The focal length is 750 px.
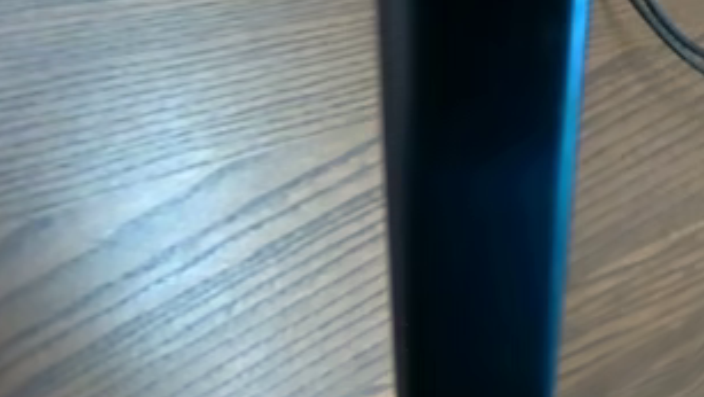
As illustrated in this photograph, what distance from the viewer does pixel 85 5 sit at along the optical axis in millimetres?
336

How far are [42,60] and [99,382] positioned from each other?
132mm

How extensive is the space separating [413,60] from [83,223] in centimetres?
29.9

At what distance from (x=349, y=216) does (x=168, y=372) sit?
10.7 cm

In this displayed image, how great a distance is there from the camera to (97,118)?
0.331m

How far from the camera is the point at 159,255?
0.330 meters

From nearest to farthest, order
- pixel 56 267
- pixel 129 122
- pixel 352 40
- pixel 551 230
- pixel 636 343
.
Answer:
pixel 551 230, pixel 56 267, pixel 129 122, pixel 352 40, pixel 636 343

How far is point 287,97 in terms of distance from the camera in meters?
0.364

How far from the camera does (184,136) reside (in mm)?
343

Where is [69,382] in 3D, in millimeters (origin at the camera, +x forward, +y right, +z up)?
(309, -108, -72)

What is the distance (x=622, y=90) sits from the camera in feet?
1.475

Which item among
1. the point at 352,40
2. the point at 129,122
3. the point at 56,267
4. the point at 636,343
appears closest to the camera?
the point at 56,267

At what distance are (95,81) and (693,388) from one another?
0.372 metres

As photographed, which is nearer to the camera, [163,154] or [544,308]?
[544,308]

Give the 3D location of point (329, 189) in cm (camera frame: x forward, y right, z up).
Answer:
(36.4, -0.9, 0.4)

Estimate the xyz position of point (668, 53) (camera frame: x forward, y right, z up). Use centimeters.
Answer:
(47.1, 21.0, 9.7)

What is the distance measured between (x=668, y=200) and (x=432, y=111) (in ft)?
1.478

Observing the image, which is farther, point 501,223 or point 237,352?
point 237,352

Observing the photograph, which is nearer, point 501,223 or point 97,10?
point 501,223

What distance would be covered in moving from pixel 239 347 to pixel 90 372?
5.9 cm

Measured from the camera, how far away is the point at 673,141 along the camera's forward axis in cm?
46.0

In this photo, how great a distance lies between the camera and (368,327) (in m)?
0.360

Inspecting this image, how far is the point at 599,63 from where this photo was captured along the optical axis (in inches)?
17.51
